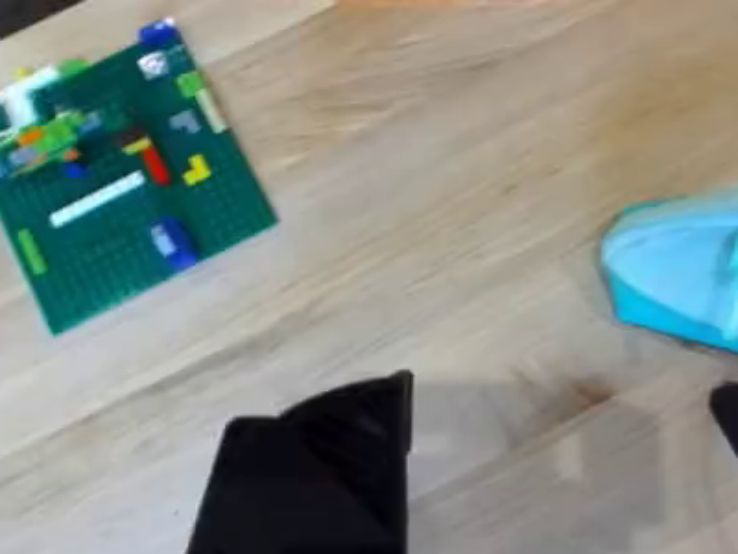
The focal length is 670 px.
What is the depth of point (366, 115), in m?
0.445
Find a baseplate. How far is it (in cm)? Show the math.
Position in the image: (104, 261)
Endpoints: (6, 233), (212, 129)
Apparent size = √((212 − 6)² + (233 − 129)²) = 231 px
Real size ≈ 14.9 cm
Depth = focal length × real size / apparent size = 670 × 14.9 / 231 = 43.2 cm
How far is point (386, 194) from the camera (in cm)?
43.5
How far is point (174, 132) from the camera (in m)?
0.441
